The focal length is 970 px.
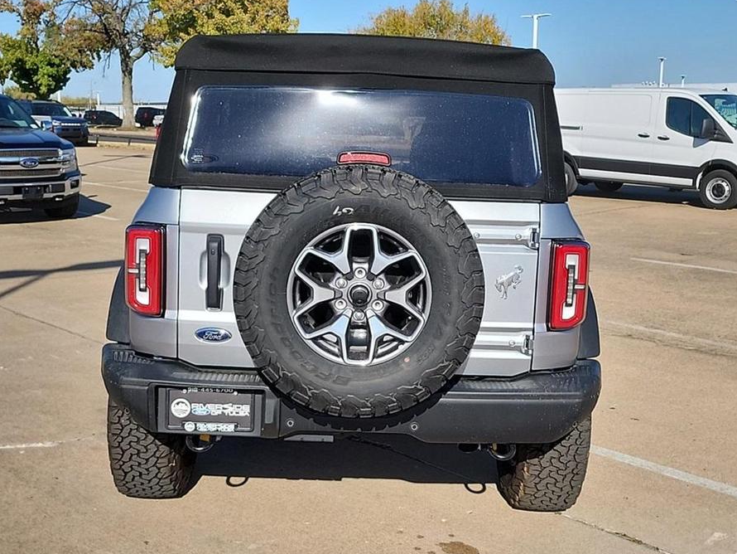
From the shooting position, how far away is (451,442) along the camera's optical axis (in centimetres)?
377

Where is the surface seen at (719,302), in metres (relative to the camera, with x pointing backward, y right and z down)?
(-9.08, 3.29, 0.24)

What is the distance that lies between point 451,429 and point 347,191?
1012 mm

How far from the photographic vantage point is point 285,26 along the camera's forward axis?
45262mm

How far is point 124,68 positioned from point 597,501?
43635 mm

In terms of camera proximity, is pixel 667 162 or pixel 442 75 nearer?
pixel 442 75

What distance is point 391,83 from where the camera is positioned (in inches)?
155

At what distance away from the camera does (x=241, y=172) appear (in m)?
3.81

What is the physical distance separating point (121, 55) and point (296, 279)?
43.9m

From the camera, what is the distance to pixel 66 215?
14128mm

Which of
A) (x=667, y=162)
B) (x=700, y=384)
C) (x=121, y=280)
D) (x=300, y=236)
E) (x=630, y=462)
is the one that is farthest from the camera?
(x=667, y=162)

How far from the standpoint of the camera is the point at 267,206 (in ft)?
11.6

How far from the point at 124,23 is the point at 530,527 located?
43444 millimetres

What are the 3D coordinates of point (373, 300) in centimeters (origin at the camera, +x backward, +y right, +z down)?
(-354, 2, 9)

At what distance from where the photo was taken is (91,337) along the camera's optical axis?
7172mm

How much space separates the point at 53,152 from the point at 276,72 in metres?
10.3

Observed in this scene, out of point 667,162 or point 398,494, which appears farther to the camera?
point 667,162

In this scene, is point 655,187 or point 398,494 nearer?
point 398,494

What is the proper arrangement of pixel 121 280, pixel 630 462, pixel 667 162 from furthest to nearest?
pixel 667 162 > pixel 630 462 > pixel 121 280

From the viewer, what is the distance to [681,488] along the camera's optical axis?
4.65m

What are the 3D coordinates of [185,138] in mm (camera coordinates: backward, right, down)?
(-3888, -737, -557)

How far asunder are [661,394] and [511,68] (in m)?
2.97

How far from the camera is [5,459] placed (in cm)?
479
